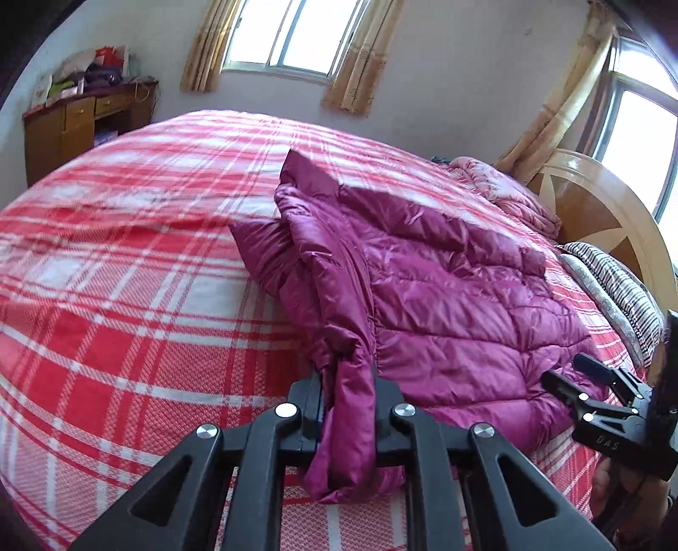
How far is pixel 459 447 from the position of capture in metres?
0.063

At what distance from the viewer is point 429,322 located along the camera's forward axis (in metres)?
0.190

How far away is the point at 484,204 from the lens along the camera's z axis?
0.869 meters

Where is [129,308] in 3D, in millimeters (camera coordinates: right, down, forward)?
(-153, 12, 142)

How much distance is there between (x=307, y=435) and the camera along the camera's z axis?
7.2cm

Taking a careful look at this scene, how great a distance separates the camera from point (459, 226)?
29.2 cm

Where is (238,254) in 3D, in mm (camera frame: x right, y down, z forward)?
(-95, -34, 226)

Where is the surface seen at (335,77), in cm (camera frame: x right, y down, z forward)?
(-4.2, -171.6, 157.0)

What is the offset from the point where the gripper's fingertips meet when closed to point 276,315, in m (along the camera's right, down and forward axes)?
(-0.047, -0.018, 0.057)

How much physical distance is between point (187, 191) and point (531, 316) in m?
0.460

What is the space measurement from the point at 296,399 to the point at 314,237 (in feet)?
0.290

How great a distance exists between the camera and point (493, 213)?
0.799m

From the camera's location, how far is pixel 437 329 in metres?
0.187

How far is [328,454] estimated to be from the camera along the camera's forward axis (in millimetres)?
70

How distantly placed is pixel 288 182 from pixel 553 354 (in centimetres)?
32.9

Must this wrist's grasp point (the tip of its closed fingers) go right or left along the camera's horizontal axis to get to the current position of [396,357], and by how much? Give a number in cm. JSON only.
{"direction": "right", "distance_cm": 3.6}

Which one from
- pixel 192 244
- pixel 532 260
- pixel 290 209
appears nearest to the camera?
pixel 290 209

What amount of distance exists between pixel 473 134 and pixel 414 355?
258.0 cm

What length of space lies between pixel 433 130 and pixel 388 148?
1.135m

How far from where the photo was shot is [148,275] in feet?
0.559

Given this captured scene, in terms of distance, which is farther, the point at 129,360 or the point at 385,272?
the point at 385,272

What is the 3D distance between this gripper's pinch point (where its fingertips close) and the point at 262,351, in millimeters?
59

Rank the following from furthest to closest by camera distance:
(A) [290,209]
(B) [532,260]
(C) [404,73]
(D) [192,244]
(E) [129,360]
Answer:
(C) [404,73] → (B) [532,260] → (D) [192,244] → (A) [290,209] → (E) [129,360]

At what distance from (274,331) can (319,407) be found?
0.101m

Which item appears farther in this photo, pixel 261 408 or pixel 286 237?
pixel 286 237

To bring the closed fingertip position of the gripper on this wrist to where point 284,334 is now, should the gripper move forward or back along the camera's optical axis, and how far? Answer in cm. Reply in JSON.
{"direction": "forward", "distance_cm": 4.7}
